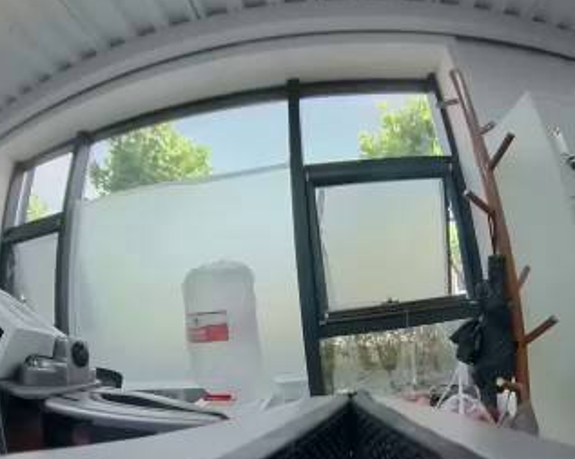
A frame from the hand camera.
**The surface at <516, 167> or the surface at <153, 86>, which one's closer?**
surface at <516, 167>

**The surface at <385, 267> is further than the surface at <224, 263> by how much in feet? Just the number.**
1.6

**Estimate depth: the surface at <292, 380>. [feet] Just the number.**
4.2

**The surface at <530, 409> is how far from the camera in feet? Just the number.**
1.1

**Less than 9.9ft from the camera: is that where the surface at <477, 37> is? Return a boolean.**
True

